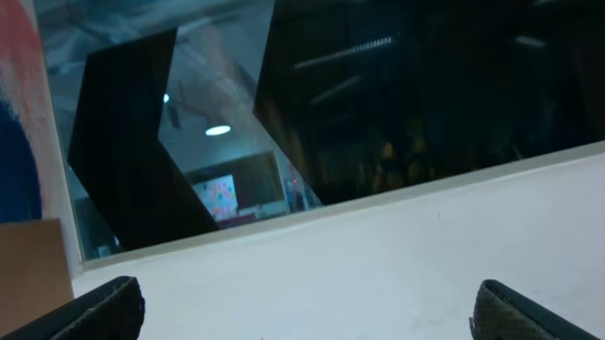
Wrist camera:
Query: Is pixel [33, 88] less than 170 cm from the camera?
Result: Yes.
Query: Looking at this photo, what's the depth of pixel [570, 75]? Round it. Tell me briefly.
Result: Roughly 62 cm.
Query: Would you say pixel [35, 140] sits under 50 cm away from the camera?
Result: No.
Query: Quick one: depth of pixel [4, 110]? Round it. Tell me briefly.
Result: Around 64 cm.
Query: Camera-to-pixel [158, 242] range? Round it. Tell me briefly.
Result: The depth is 72 cm.
Query: What distance separates pixel [461, 20] from the camera? Round it. Tell me briefly.
Result: That's 64 cm.
Query: Pixel [388, 286] is how far from the camera? Round it. Tell me briefly.
Result: Close to 63 cm.
